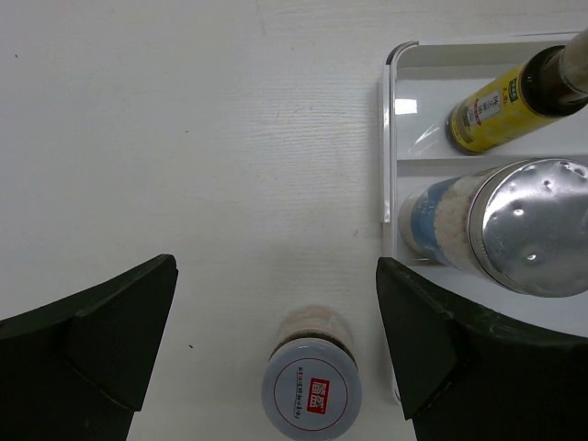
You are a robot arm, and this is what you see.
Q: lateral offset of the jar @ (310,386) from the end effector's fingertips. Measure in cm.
right by 2.0cm
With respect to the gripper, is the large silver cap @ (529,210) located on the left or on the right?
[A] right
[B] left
A
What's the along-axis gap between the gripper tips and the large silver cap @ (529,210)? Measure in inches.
0.5in
